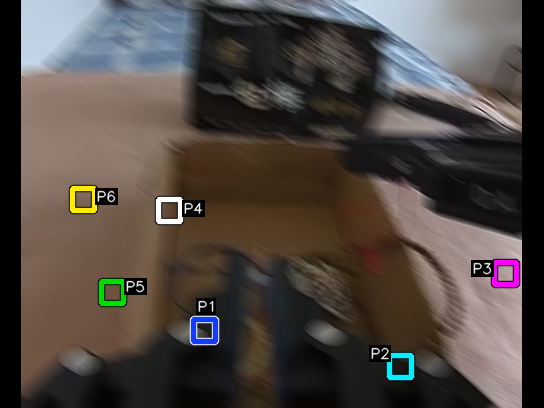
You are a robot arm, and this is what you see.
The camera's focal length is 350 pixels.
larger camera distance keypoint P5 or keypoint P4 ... Keypoint P4
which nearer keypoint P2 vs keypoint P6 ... Keypoint P2
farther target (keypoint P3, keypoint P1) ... Keypoint P3
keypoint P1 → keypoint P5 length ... 18.6 cm
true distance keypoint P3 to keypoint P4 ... 34.8 cm
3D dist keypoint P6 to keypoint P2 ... 30.8 cm
